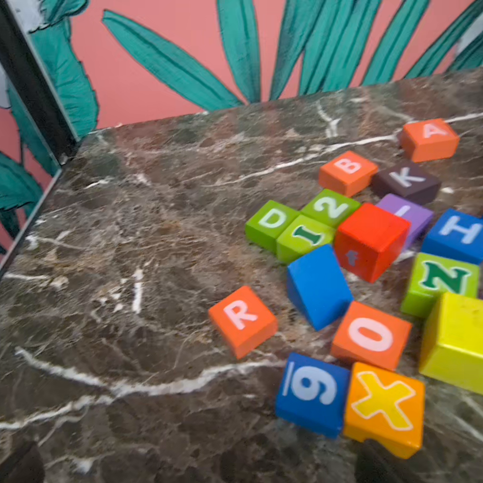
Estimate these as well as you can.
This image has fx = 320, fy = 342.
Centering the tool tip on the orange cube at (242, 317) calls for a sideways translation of 26 mm right.
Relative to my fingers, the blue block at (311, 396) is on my right.
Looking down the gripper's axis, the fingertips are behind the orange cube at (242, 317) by 94 mm.
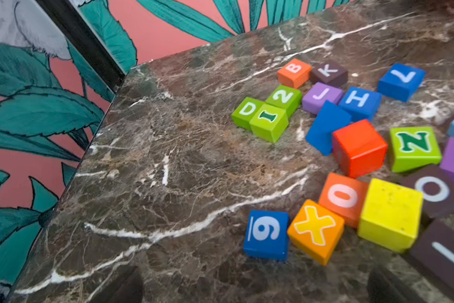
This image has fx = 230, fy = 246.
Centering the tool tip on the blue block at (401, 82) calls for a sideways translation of 138 mm right.
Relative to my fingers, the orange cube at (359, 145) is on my right.
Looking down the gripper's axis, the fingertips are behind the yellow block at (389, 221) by 41 mm.
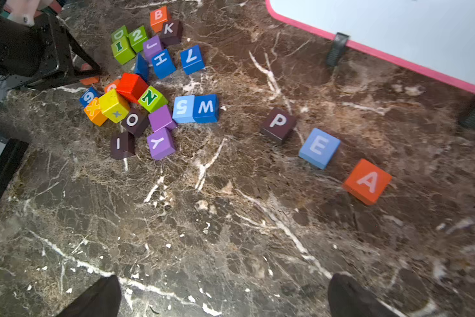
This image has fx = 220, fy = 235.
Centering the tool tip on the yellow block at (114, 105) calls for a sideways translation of 151 mm left.
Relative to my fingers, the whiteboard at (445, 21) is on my right.
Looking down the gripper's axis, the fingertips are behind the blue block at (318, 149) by 147 mm.
